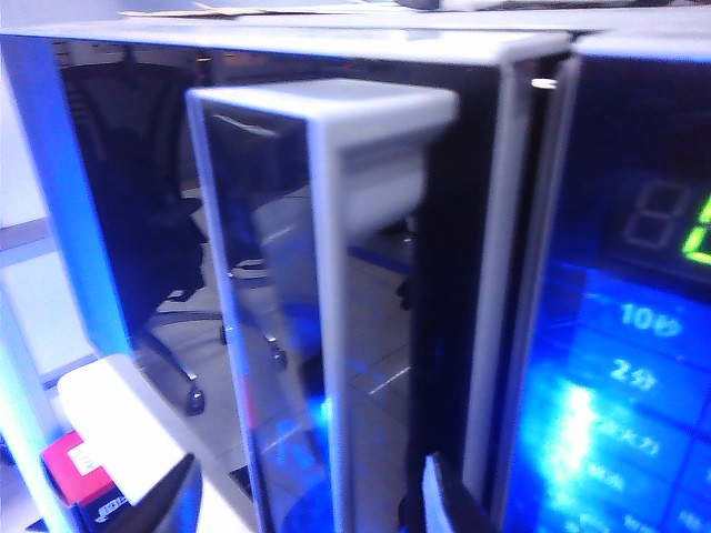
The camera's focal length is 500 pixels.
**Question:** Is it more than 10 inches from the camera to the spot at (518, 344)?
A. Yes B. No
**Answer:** B

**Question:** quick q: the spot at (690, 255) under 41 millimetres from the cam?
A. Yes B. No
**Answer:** B

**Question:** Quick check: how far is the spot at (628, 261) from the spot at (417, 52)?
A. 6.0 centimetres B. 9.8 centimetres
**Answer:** A

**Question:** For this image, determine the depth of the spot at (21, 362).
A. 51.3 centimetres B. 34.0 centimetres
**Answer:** A

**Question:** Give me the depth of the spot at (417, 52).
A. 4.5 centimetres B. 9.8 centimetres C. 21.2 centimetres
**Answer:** B

